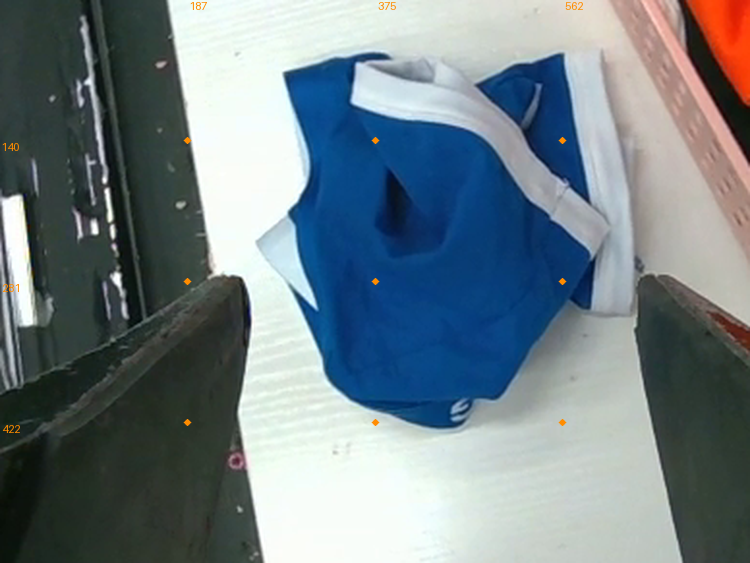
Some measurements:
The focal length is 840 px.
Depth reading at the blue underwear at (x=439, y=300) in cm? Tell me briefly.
Around 34.9 cm.
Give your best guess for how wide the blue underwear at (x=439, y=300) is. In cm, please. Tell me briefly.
17.7 cm wide.
